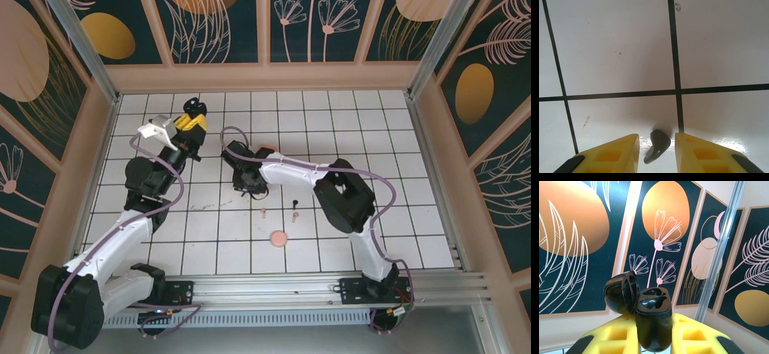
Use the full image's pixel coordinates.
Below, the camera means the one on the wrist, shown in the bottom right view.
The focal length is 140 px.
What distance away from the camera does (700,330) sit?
2.69 inches

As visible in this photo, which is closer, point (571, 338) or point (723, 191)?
point (571, 338)

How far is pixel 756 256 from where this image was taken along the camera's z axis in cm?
71.5

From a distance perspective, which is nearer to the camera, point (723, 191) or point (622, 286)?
point (622, 286)

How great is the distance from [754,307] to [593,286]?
755 mm

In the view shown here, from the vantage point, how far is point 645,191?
0.531 m

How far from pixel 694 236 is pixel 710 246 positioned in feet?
0.534

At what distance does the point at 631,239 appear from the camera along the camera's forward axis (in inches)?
21.64

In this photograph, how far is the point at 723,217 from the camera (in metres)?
0.832

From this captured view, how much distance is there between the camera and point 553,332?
1.564 ft

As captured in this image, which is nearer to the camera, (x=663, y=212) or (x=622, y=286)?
(x=622, y=286)

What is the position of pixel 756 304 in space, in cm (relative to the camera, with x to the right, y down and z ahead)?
(51.1, 18.0, 69.5)

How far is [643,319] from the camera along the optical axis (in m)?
0.070

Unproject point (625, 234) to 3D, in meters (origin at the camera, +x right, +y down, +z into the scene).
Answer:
(-0.104, -0.126, 0.532)

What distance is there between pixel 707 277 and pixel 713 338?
890mm

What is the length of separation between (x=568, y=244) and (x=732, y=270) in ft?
2.650

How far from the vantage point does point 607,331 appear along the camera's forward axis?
0.222 ft
